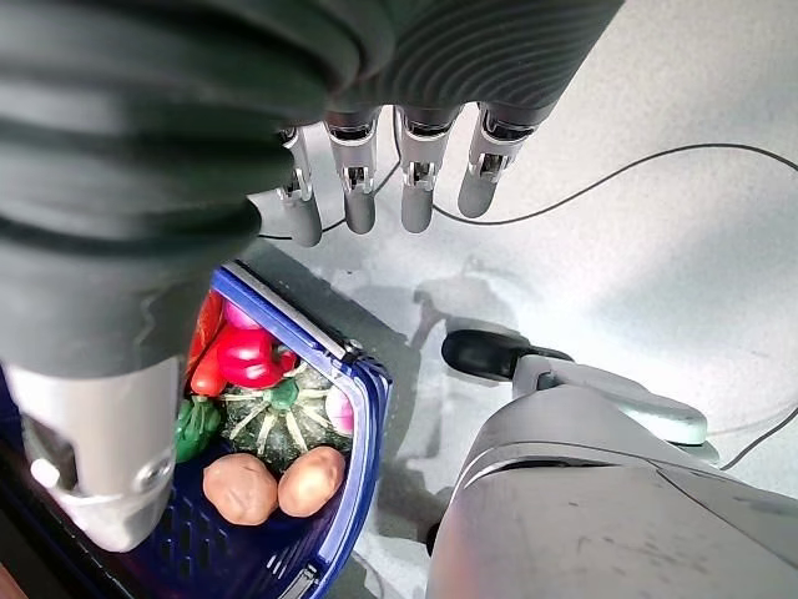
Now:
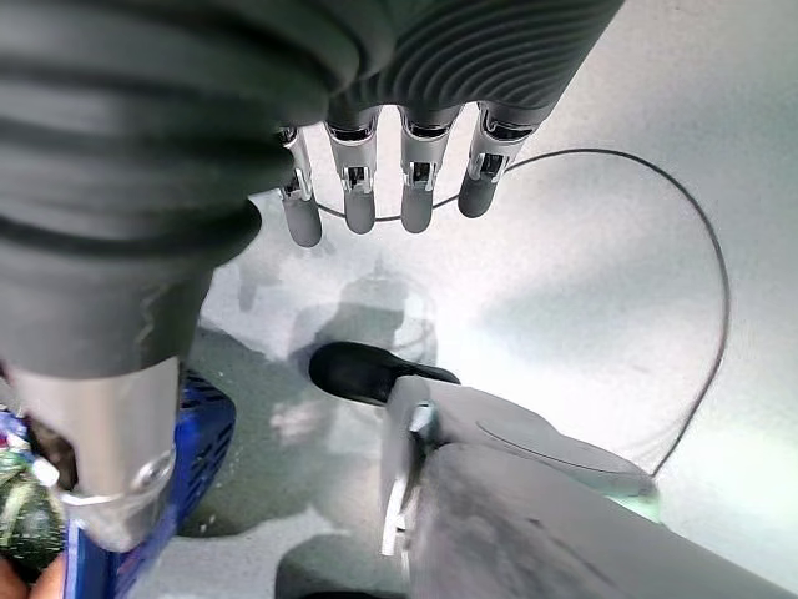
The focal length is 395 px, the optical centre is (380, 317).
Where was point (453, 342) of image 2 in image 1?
[569, 329]
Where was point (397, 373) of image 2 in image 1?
[517, 354]
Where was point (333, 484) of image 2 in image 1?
[461, 442]
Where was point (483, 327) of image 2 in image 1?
[596, 314]
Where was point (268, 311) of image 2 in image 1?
[408, 302]
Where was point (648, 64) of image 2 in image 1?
[771, 57]
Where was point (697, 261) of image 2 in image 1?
out of view
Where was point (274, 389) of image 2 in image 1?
[414, 362]
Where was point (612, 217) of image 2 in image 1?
[733, 209]
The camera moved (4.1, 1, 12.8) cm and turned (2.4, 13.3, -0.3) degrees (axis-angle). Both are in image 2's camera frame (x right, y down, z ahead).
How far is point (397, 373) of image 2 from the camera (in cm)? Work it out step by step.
Match in image 1: (517, 354)
Lens distortion: small
Without the rotation = (517, 354) rotated by (-2.4, -13.3, 0.3) degrees = (420, 369)
Shift in x = 420 − 397 = 23 px
Pixels from centre = 420 − 380 = 40 px
Depth = (focal length × move right − pixels from centre × move ahead) ÷ shift = (395 × 4.1 − 40 × 12.8) ÷ 23 = (1619.5 − 512) ÷ 23 = 1107.5 ÷ 23 = 48.2 cm
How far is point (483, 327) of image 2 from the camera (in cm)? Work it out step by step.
Match in image 1: (596, 314)
Lens distortion: small
Without the rotation = (596, 314) rotated by (-2.4, -13.3, 0.3) degrees = (489, 331)
Shift in x = 489 − 483 = 6 px, too small to triangulate
Estimated depth ≈ 53.8 cm
